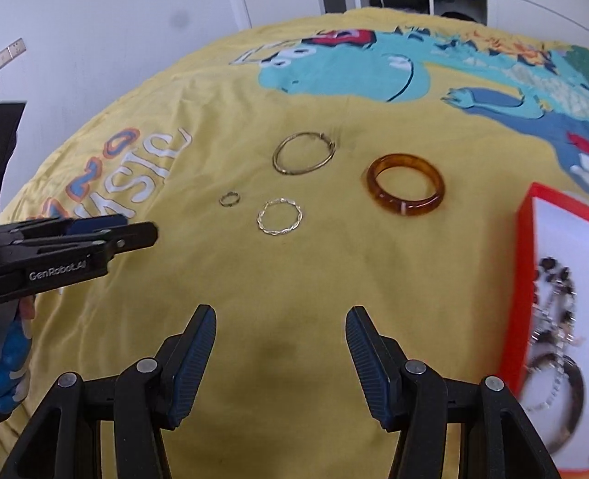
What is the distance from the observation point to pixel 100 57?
104.4cm

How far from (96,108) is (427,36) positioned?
5.170 ft

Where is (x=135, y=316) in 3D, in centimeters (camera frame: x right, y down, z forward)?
(-12.8, 6.3, 19.7)

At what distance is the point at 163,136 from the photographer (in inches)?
15.07

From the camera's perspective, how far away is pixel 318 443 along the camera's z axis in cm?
13.1

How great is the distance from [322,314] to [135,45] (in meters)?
1.852

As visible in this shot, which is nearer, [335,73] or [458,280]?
[458,280]

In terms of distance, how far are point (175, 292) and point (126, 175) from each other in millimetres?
223

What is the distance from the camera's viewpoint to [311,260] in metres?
0.214

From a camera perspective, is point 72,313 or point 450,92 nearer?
point 72,313

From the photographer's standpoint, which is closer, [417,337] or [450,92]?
[417,337]

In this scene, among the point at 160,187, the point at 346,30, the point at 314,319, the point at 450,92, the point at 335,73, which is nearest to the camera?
the point at 314,319

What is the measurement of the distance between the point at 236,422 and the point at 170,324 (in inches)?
3.47

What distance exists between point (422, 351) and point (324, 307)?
7.3cm

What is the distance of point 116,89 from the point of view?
48.10 inches

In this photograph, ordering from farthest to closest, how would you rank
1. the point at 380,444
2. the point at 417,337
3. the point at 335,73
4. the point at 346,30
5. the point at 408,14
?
the point at 408,14 > the point at 346,30 > the point at 335,73 > the point at 417,337 > the point at 380,444

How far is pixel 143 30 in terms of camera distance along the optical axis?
119.6 centimetres

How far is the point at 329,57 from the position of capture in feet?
1.600

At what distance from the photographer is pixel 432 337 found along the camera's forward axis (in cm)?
15.8

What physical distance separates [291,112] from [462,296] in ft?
0.996

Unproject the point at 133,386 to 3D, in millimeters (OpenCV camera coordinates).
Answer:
(-45, 41, 62)

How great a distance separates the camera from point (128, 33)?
1.120m

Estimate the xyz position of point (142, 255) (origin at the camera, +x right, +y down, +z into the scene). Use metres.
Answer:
(-0.142, 0.015, 0.238)
